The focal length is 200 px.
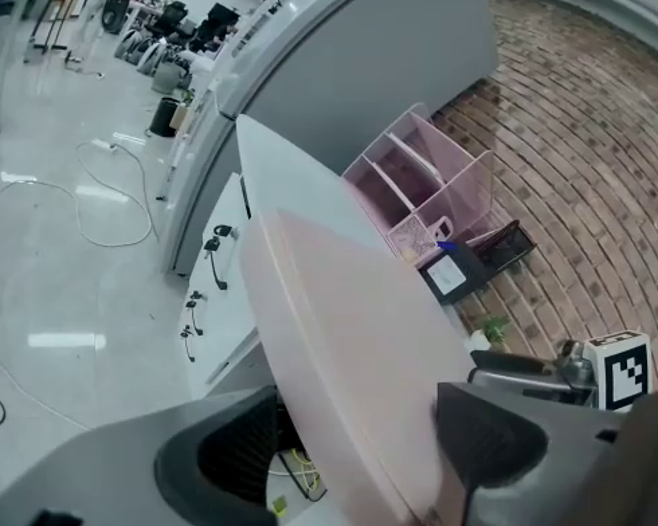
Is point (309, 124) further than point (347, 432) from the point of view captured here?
Yes

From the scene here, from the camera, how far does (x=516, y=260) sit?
1.456 feet

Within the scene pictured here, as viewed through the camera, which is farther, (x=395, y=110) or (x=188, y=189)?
(x=395, y=110)

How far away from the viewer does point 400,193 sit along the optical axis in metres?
0.408

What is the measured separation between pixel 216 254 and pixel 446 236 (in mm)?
538

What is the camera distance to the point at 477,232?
540 mm

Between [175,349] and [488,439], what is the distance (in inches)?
32.69

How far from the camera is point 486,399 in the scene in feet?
0.142

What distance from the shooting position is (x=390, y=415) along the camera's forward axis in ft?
0.208

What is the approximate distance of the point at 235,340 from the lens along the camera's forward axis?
0.282 m

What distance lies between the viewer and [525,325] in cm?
40.3

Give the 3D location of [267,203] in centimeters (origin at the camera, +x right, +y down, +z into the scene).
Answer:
(-6.0, -5.9, 19.7)

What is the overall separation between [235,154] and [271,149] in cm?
28.6

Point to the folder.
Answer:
(340, 338)

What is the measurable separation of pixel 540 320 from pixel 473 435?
0.644 meters

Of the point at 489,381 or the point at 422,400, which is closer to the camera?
the point at 422,400

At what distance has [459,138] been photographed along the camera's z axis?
607 mm

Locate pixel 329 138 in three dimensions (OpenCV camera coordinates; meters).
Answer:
(-0.005, -0.387, 0.593)
